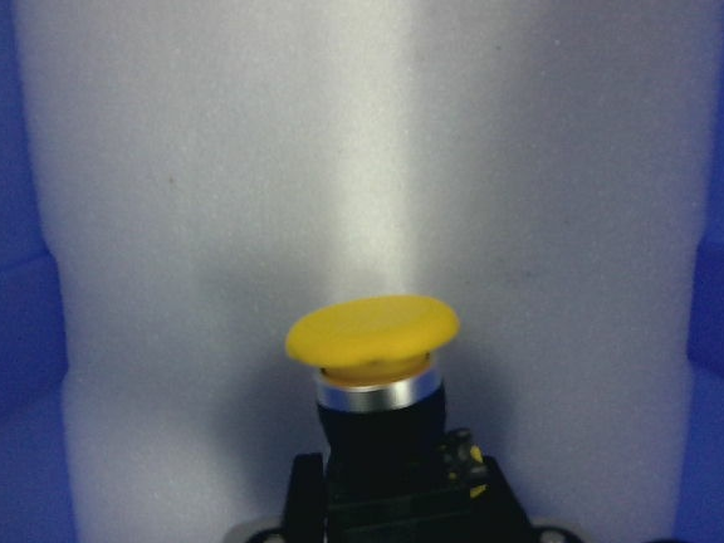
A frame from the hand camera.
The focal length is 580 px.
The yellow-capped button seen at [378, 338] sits 5.4 cm from the gripper's fingertips.
